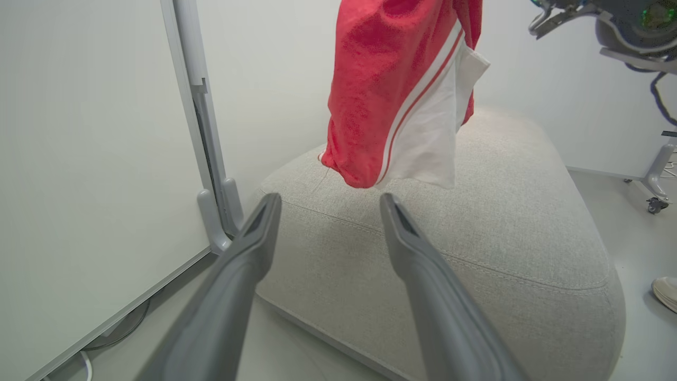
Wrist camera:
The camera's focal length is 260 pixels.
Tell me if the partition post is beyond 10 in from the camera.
yes
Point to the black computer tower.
This image doesn't seem to have a black computer tower in it.
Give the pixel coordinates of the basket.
I'd need a view that shows the basket, and this one doesn't.
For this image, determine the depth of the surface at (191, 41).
21.2 in
